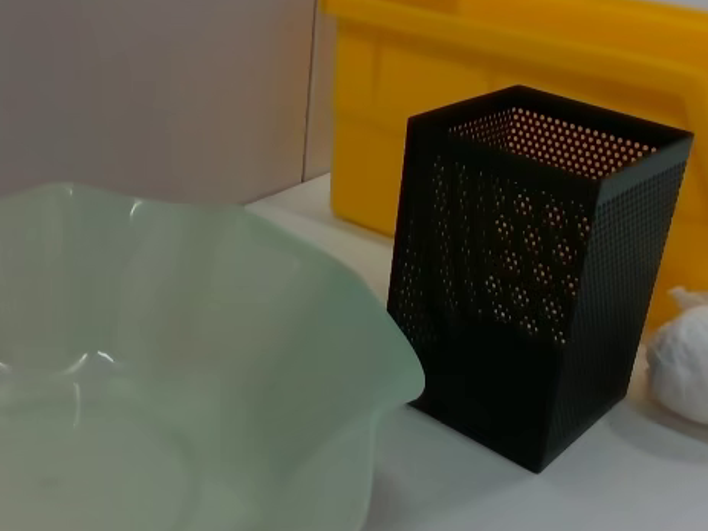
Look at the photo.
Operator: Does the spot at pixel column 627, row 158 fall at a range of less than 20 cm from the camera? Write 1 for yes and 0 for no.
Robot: 0
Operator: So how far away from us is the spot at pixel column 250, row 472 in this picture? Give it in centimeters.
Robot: 30.3 cm.
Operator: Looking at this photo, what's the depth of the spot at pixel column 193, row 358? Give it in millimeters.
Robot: 345 mm.
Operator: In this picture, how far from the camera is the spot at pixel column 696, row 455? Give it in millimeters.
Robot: 340 mm.
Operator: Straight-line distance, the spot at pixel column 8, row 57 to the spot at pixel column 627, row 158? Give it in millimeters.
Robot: 236 mm.
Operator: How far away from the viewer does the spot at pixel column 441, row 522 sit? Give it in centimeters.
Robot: 29.5 cm.
